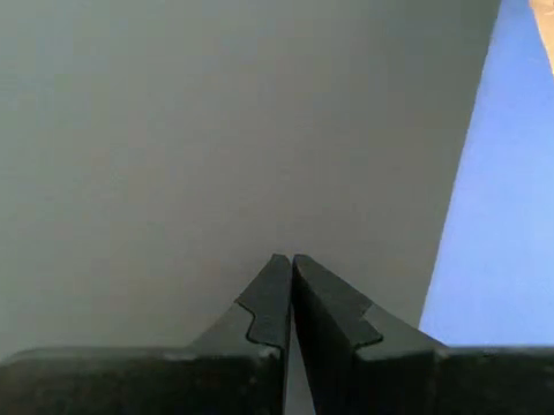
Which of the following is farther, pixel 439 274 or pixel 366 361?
pixel 439 274

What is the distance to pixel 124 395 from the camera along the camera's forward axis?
3.5 centimetres

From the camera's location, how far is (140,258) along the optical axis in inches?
4.19

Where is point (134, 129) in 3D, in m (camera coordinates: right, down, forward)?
(-0.044, -0.024, 0.113)

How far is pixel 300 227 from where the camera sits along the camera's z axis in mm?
113

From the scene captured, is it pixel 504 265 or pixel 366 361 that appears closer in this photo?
pixel 366 361

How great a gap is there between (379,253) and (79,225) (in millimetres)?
89

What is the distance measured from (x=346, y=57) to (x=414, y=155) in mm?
40

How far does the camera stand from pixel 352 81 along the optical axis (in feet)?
0.41

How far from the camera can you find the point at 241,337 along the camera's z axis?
0.06m

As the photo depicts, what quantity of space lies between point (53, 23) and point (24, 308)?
90 mm

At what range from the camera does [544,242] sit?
118mm

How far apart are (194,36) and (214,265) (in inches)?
2.97

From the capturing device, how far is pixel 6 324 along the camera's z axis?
3.89 inches

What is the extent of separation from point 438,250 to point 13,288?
0.408ft

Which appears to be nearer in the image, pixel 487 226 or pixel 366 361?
pixel 366 361

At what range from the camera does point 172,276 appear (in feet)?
0.35

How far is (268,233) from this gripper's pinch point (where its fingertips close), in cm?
1.5

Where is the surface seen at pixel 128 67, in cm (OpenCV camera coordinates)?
(-4.8, -4.5, 11.7)

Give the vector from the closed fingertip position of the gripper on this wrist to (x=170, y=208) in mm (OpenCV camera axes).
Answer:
(-37, -20, 1)

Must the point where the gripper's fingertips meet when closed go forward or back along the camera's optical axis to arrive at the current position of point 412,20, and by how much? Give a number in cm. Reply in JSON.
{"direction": "forward", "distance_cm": 2.2}

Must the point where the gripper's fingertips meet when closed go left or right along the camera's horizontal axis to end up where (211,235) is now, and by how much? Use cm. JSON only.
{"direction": "left", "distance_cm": 2.4}

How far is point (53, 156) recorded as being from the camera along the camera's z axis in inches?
4.30

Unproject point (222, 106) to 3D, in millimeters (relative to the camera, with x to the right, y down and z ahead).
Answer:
(-18, -32, 118)
